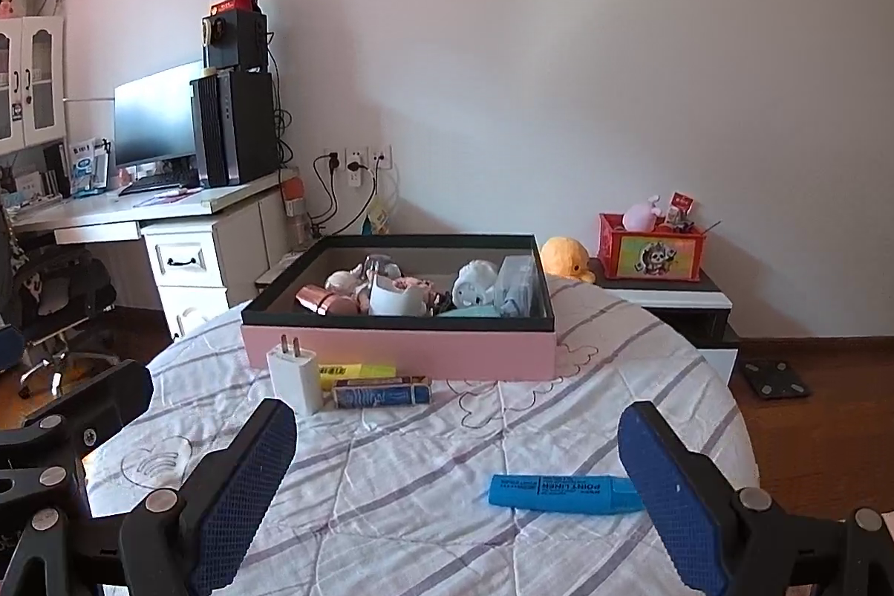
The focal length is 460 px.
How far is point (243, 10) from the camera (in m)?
1.19
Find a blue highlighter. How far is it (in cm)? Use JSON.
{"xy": [563, 494], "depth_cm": 24.7}
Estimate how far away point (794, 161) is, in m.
1.35
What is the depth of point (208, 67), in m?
1.19
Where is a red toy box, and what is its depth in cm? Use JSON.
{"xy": [653, 245], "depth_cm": 134.1}
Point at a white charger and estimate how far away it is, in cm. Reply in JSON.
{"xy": [294, 373], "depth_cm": 33.3}
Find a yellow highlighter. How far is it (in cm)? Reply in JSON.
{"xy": [359, 371], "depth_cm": 37.7}
